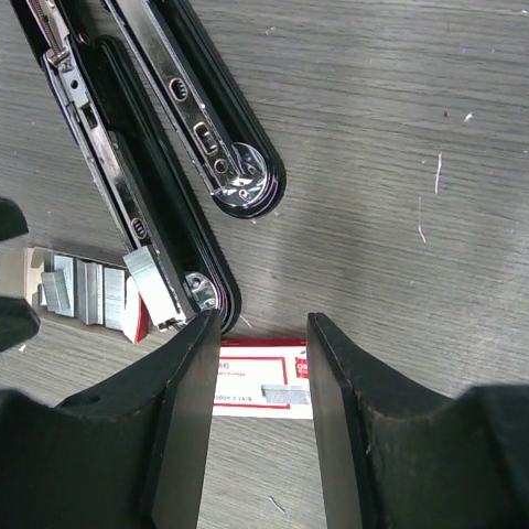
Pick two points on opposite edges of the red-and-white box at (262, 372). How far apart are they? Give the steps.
Real size ≈ 3.9 cm
Edges: (262, 338), (262, 417)
Size in the image = 417 - 338 = 79 px
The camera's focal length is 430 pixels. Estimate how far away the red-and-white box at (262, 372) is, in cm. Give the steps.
Distance from the camera = focal length · real size / size in the image = 430 · 3.9 / 79 = 21.2 cm
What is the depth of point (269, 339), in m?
0.21
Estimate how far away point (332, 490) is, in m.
0.10
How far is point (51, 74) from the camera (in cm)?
19.5
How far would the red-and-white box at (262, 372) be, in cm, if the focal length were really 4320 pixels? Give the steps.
Distance from the camera = focal length · real size / size in the image = 4320 · 3.9 / 79 = 213.3 cm
